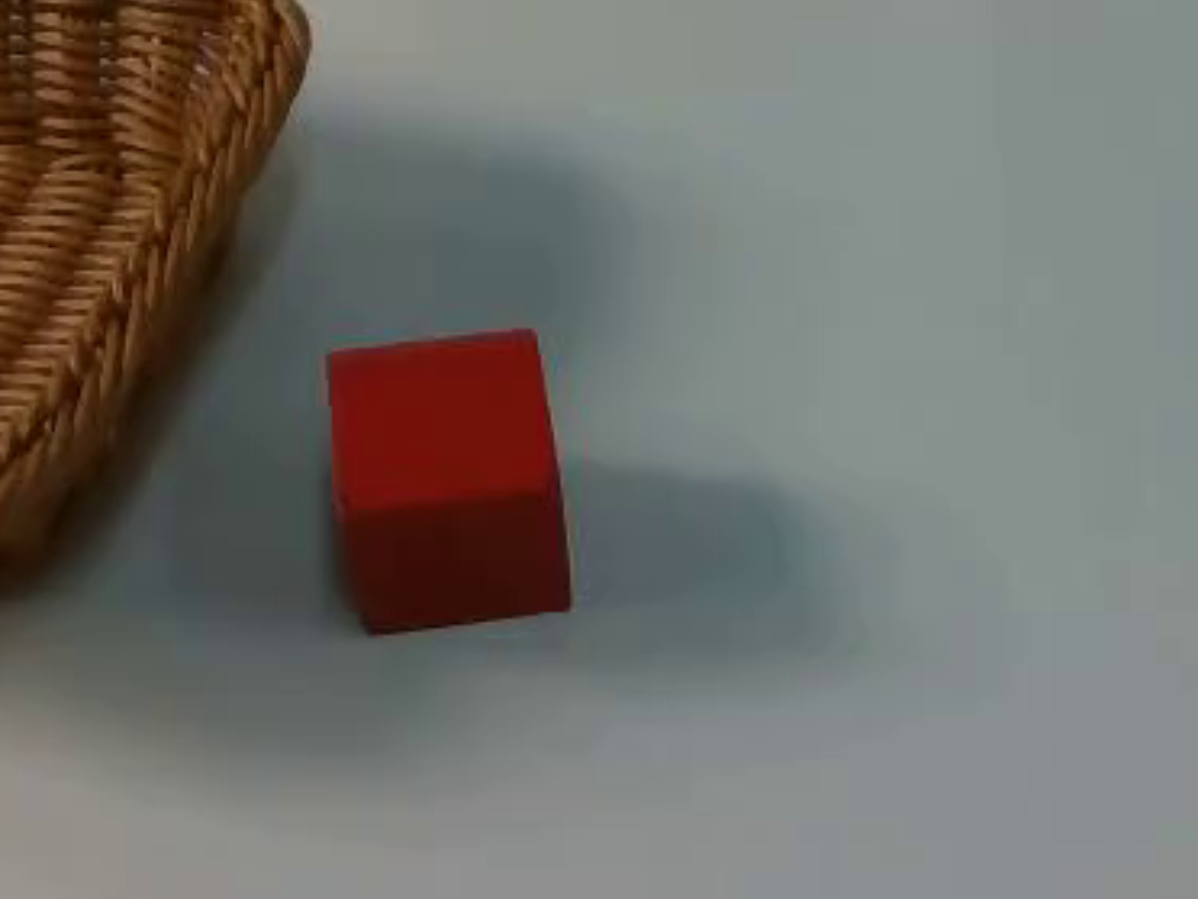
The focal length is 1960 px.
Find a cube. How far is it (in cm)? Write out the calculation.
Location: (452, 478)
Edge pixels: (428, 342), (461, 623)
Size in pixels = √((461 - 428)² + (623 - 342)²) = 283 px
Real size ≈ 6.6 cm
Distance from the camera = focal length × real size / size in pixels = 1960 × 6.6 / 283 = 45.7 cm
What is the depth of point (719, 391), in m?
0.504
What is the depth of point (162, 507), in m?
0.485
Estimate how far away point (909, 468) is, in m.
0.486
